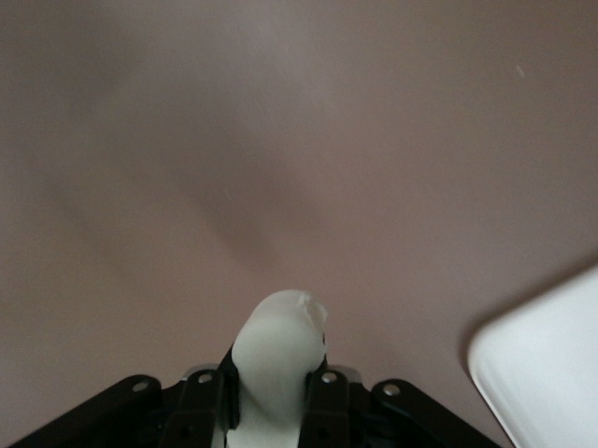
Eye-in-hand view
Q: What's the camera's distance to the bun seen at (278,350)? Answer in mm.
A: In this image, the depth of the bun seen at (278,350) is roughly 128 mm.
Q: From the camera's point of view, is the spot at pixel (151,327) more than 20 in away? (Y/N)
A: N
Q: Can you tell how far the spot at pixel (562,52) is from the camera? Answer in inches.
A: The camera is separated from the spot at pixel (562,52) by 10.3 in.
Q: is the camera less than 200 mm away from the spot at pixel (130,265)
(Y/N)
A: N
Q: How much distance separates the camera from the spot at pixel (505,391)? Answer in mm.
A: Along the camera's viewing axis, the spot at pixel (505,391) is 279 mm out.
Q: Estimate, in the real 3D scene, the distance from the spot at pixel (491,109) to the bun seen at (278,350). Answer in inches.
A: A straight line from the spot at pixel (491,109) to the bun seen at (278,350) would be 9.8 in long.
